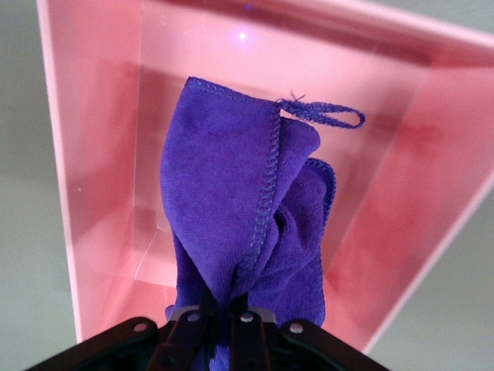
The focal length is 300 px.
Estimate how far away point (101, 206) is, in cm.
22.6
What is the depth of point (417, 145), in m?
0.22
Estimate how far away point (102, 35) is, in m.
0.17
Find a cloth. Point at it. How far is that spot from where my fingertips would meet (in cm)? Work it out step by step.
Where the fingertips would meet: pixel (229, 295), depth ~ 16.4 cm
Cloth: pixel (248, 199), depth ~ 14.9 cm
Forward = object depth - fingertip depth = 14.9 - 16.4 = -1.5 cm
Right of the fingertips ~ 1.0 cm
Down from the fingertips ~ -5.4 cm
Distance = sqrt(forward**2 + right**2 + down**2) = sqrt((-1.5)**2 + 1.0**2 + (-5.4)**2) = 5.7 cm
